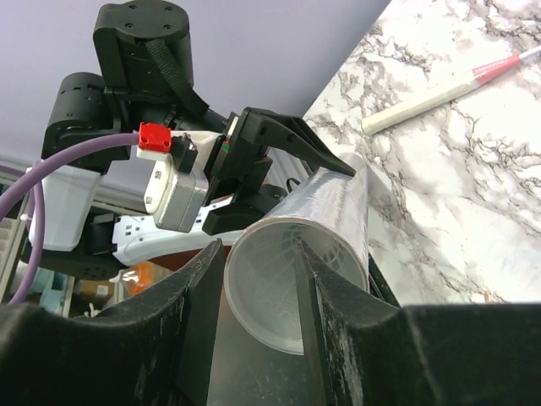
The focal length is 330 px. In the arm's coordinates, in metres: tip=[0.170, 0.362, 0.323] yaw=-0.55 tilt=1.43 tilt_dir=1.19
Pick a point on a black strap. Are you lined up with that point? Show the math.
Black strap: at (170, 69)
Spot straight below the gripper: (509, 313)
Offset right in the image: about -0.073 m
Offset up in the image: about 0.158 m
Image right, in the arm's axes = (cos(yaw), sin(yaw)) = (cos(-0.55), sin(-0.55)) = (0.853, -0.523)
Image up, in the arm's axes = (-sin(yaw), cos(yaw)) = (0.523, 0.853)
Move = offset right * image right + offset up * image up = -0.073 * (0.853, -0.523) + 0.158 * (0.523, 0.853) = (0.020, 0.173) m
New position = tip + move = (0.170, 0.362) + (0.020, 0.173) = (0.190, 0.535) m
Length of the move = sqrt(0.020^2 + 0.173^2) = 0.174 m
Lined up (within 0.02 m)? 0.174 >= 0.02, so no
